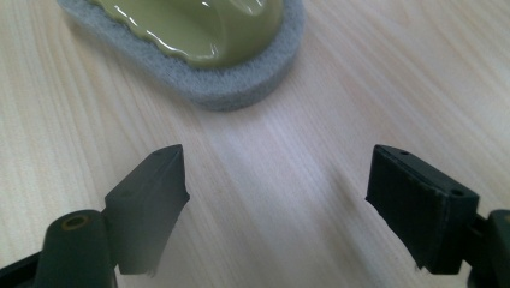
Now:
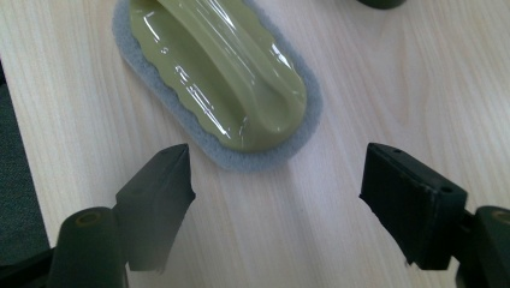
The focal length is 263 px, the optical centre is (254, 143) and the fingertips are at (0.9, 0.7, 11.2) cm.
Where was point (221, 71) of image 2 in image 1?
out of view
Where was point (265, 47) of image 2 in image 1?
out of view
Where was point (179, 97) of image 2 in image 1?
[130, 26]
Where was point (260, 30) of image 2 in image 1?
out of view
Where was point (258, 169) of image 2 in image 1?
[243, 84]
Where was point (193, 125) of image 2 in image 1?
[152, 54]
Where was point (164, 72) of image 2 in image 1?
[109, 6]
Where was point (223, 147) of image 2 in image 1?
[193, 68]
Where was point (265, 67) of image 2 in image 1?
out of view
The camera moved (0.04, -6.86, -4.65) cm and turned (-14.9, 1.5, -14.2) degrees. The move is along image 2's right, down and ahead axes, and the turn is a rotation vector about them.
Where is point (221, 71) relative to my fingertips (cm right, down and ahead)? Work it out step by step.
Match in image 1: out of view, so can't triangulate
Depth by eye ≈ 13.2 cm
Right of the camera = (x − centre x) × depth ÷ focal length = (221 − 254) × 13.2 ÷ 263 = -1.7 cm
Down from the camera = (y − centre y) × depth ÷ focal length = (71 − 143) × 13.2 ÷ 263 = -3.6 cm
From the fingertips = (right, down, depth) − fingertips = (-1.7, -3.6, 13.2) − (0.9, 0.7, 11.2) = (-2.6, -4.3, 2.0) cm
Would the fingertips close on that exact spot? no
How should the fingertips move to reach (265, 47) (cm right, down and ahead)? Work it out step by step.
Match in image 1: out of view, so can't triangulate
Depth by eye ≈ 14.5 cm
Right of the camera = (x − centre x) × depth ÷ focal length = (265 − 254) × 14.5 ÷ 263 = 0.6 cm
Down from the camera = (y − centre y) × depth ÷ focal length = (47 − 143) × 14.5 ÷ 263 = -5.3 cm
From the fingertips = (right, down, depth) − fingertips = (0.6, -5.3, 14.5) − (0.9, 0.7, 11.2) = (-0.3, -6.0, 3.3) cm
Would the fingertips close on that exact spot? no
